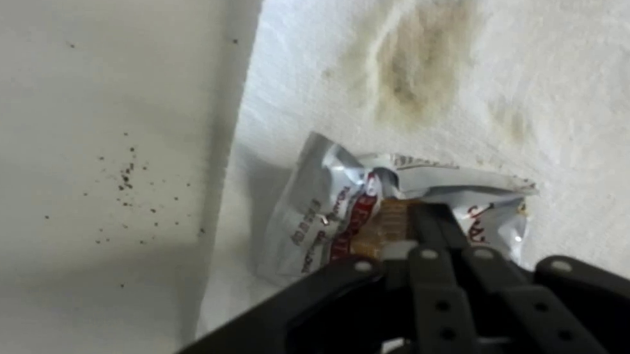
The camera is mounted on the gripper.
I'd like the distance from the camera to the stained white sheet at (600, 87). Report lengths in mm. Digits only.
168
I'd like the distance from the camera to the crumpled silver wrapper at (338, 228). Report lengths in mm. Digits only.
173
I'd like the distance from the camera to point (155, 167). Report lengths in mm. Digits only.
173
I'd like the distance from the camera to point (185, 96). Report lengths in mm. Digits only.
167
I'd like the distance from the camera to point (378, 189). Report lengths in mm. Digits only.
172
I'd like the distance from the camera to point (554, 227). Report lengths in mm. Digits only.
183
